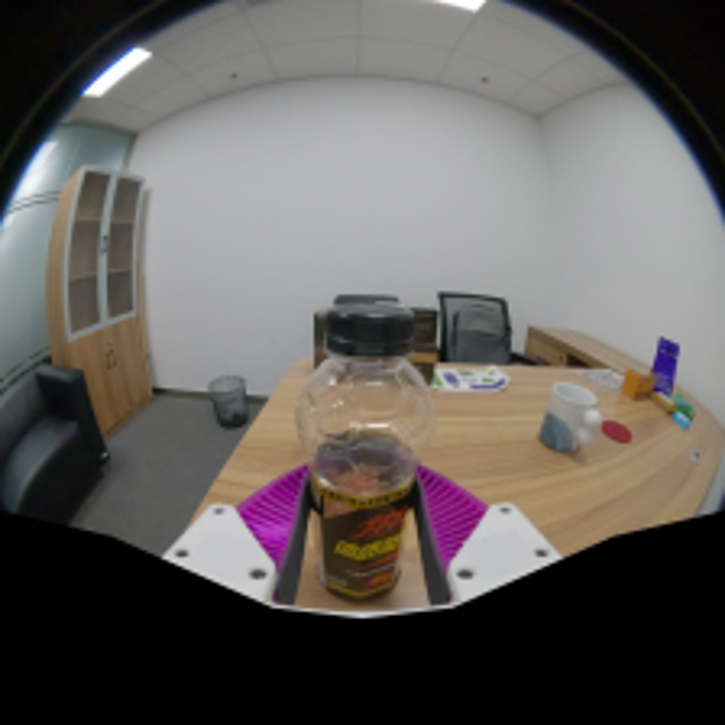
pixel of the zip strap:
not in view
